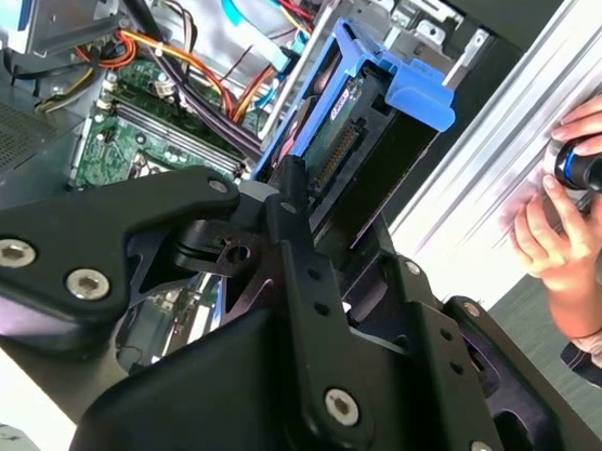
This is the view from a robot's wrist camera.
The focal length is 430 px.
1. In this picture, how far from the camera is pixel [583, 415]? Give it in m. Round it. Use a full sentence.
The camera is separated from pixel [583, 415] by 1.99 m.
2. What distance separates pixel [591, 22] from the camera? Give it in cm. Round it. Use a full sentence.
Pixel [591, 22] has a depth from the camera of 39 cm.
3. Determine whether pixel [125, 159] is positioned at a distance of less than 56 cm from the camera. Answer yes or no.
Yes
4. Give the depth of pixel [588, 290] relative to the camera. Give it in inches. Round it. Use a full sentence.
The camera sees pixel [588, 290] at a depth of 21 in.
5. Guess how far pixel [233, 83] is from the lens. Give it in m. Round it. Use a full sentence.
Looking through the camera, pixel [233, 83] is about 0.41 m away.
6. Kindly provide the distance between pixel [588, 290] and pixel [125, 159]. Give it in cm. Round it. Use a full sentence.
Pixel [588, 290] and pixel [125, 159] are 57 cm apart.
